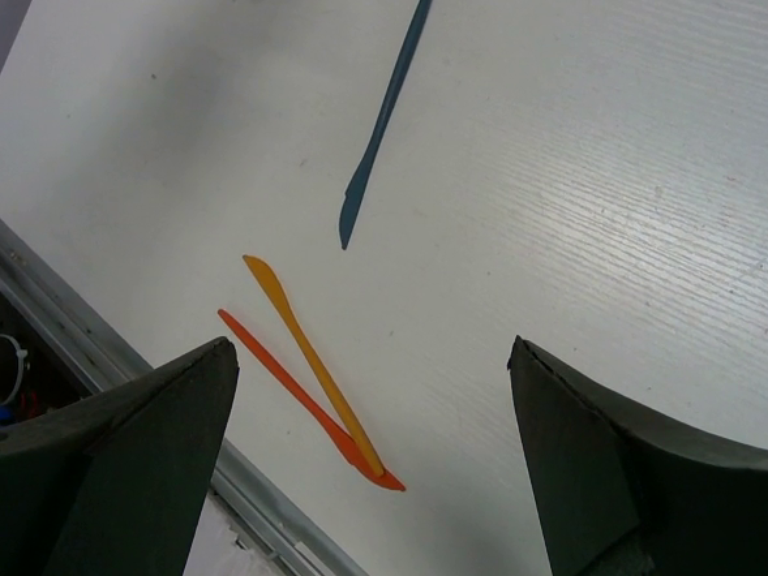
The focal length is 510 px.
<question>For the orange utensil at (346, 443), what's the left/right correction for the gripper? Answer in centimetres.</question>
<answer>left by 2.5 centimetres</answer>
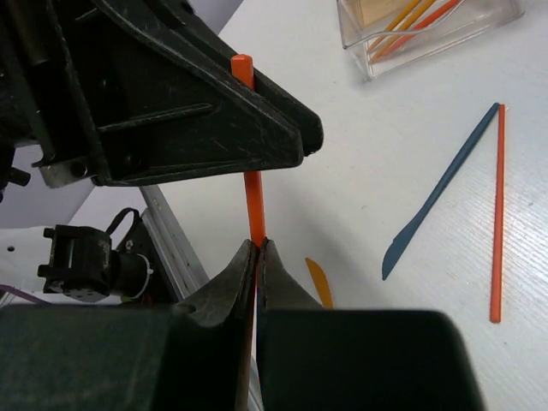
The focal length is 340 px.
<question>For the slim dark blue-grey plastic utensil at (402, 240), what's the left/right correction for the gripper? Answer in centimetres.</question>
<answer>right by 12.7 centimetres</answer>
